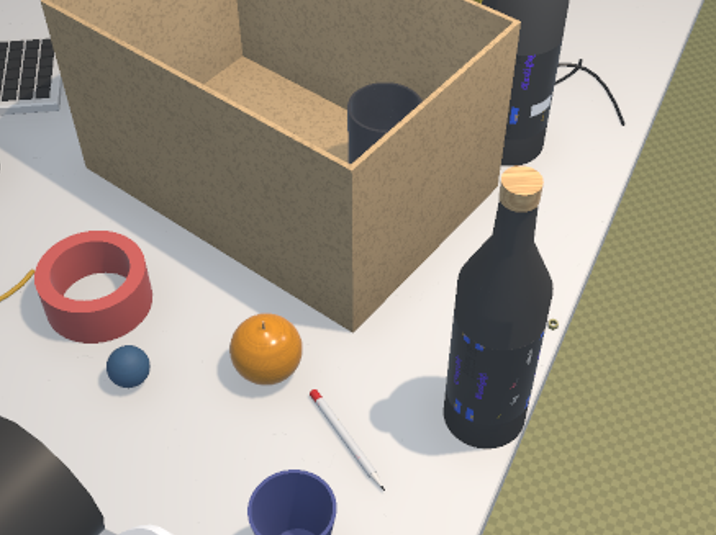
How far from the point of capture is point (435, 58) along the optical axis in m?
1.097

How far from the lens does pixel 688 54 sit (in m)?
2.686

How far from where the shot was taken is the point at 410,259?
41.74 inches

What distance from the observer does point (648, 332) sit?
2096mm

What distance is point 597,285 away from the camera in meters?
2.178

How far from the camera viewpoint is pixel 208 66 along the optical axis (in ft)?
4.161

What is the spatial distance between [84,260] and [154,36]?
273 mm

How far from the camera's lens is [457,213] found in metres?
1.106

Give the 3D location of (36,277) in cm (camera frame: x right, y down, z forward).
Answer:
(-30.8, 1.0, 101.7)

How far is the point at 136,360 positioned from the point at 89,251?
0.495 feet

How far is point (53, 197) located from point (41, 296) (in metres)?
0.190

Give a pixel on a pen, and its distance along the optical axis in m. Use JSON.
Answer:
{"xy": [346, 437], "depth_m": 0.944}

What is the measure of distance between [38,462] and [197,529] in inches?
20.71

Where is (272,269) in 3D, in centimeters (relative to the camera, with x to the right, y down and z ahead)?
(-8.5, 0.2, 105.5)

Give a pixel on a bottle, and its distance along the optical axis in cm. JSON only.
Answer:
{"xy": [498, 321], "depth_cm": 80.5}

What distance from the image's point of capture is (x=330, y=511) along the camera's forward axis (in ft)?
2.735
